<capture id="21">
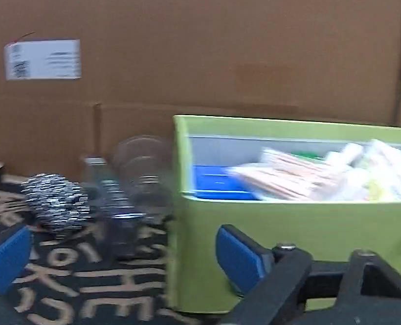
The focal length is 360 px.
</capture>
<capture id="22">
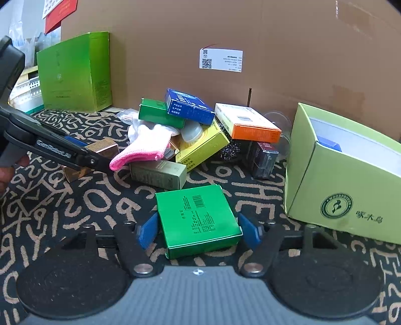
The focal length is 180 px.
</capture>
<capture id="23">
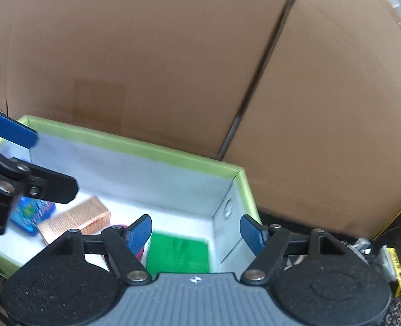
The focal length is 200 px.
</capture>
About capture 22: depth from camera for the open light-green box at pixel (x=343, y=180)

Approximately 128 mm.

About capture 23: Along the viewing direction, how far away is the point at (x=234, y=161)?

Approximately 247 mm.

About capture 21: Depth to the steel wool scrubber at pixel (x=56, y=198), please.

I'd say 285 mm.

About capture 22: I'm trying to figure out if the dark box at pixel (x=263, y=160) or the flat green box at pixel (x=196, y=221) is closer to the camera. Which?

The flat green box, it seems.

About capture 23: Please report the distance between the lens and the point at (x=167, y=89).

202 mm or so.

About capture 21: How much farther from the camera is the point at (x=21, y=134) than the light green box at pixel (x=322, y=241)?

The point at (x=21, y=134) is farther by 162 mm.

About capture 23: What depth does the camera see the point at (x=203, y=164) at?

Roughly 217 mm.

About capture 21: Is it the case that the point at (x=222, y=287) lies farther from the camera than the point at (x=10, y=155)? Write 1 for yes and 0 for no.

0

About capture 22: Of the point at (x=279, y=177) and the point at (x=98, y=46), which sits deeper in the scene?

The point at (x=98, y=46), by depth.

